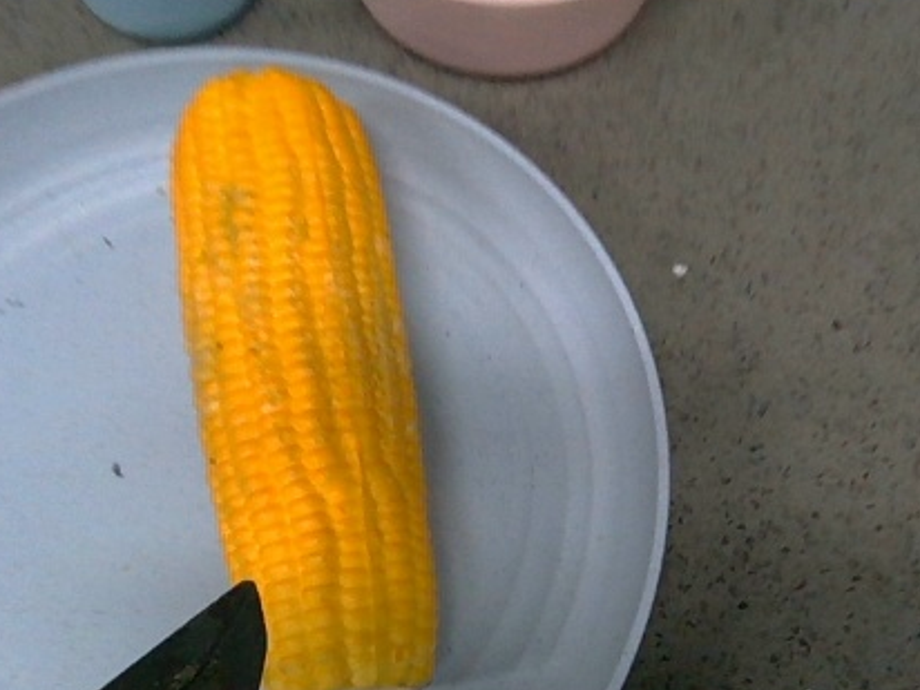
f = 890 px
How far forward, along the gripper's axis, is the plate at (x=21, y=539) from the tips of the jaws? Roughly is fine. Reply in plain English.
Approximately 10 cm.
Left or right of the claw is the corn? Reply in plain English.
Hmm, left.
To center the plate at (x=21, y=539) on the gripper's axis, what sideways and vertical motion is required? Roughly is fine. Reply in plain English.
The in-plane displacement from the gripper axis to the plate at (x=21, y=539) amounts to 14 cm to the left and 7 cm down.
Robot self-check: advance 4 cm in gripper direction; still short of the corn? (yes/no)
Yes
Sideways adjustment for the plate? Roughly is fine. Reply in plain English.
14 cm to the left to line up with the plate.
